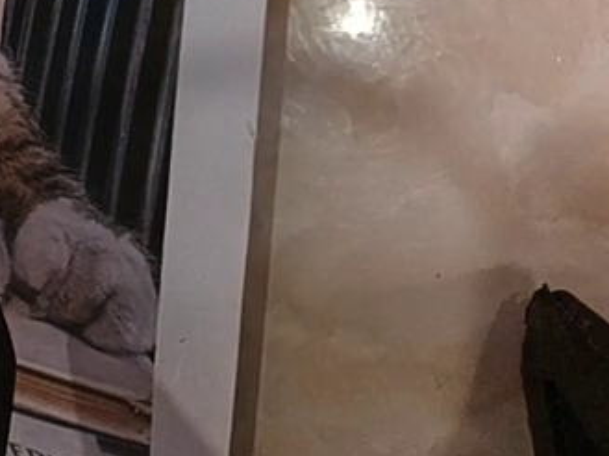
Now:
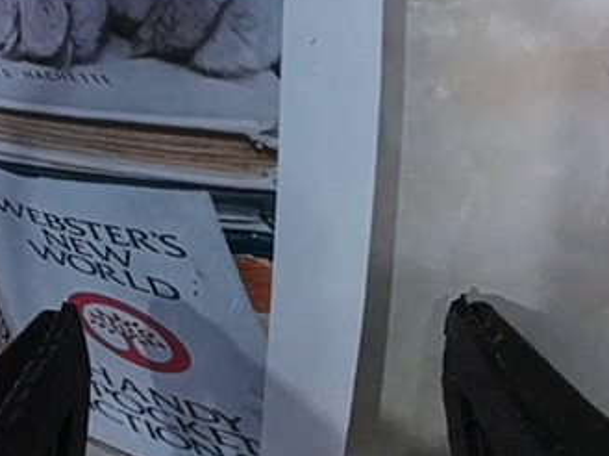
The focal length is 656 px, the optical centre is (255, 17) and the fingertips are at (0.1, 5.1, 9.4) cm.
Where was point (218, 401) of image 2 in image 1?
out of view
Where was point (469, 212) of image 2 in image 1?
out of view
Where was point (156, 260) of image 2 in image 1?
out of view
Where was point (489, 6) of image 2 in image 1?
[338, 318]
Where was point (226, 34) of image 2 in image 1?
[111, 319]
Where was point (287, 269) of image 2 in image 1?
out of view
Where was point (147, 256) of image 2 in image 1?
out of view
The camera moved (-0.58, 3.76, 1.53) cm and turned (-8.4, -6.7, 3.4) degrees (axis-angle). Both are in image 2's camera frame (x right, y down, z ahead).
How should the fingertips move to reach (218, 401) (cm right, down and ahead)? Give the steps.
Match in image 1: out of view, so can't triangulate
Estimated depth ≈ 10.9 cm
Right of the camera ≈ -0.7 cm
Down from the camera ≈ 7.2 cm
From the fingertips = (right, down, depth) - fingertips = (-0.7, 7.2, 10.9) - (0.1, 5.1, 9.4) = (-0.8, 2.1, 1.5) cm
Between the fingers? no
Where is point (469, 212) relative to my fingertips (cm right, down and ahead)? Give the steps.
Match in image 1: out of view, so can't triangulate
Estimated depth ≈ 9.6 cm
Right of the camera ≈ 3.3 cm
Down from the camera ≈ 3.0 cm
From the fingertips = (right, down, depth) - fingertips = (3.3, 3.0, 9.6) - (0.1, 5.1, 9.4) = (3.2, -2.1, 0.2) cm
Between the fingers? maybe
